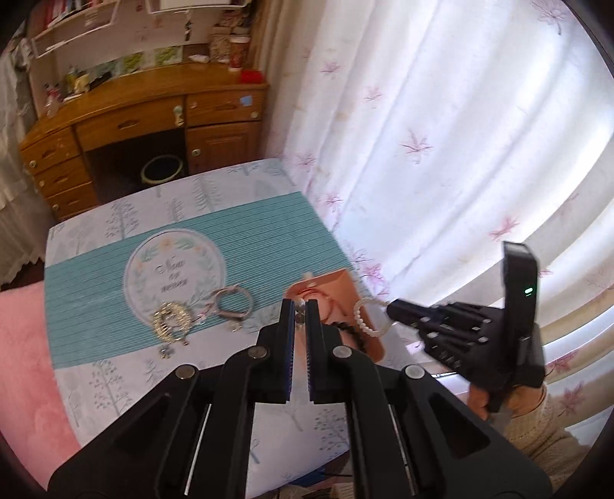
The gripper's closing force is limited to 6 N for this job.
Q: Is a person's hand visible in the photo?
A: Yes, at the lower right.
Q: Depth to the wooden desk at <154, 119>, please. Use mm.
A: 710 millimetres
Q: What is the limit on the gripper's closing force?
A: 6 N
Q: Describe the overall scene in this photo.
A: A table covered with a white and teal patterned cloth holds several bracelets and an open orange box, with a black gripper in the foreground and another held by a person at the right. Behind the table is a wooden desk with drawers, and a pale curtain with pink flowers hangs along the right side.
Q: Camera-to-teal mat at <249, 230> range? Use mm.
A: 480 millimetres
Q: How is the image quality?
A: The picture is fairly soft, with the corners darkened, but the main objects are still recognisable.
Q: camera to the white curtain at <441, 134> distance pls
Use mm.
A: 334 millimetres
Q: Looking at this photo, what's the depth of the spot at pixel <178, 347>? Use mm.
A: 320 millimetres
